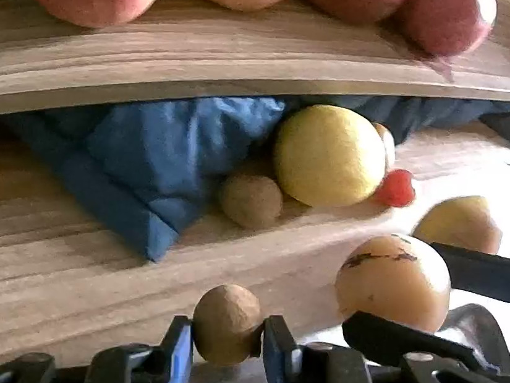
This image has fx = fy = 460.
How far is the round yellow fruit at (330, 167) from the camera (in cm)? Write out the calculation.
Actual span: about 5.2 cm
Edge pixels: (330, 106), (330, 206)
Apparent span = 206 - 106 = 100 px
Distance = focal length * actual span / apparent span = 460 * 5.2 / 100 = 23.9 cm
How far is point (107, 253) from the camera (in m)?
0.206
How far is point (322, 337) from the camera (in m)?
0.209
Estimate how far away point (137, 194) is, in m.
0.201
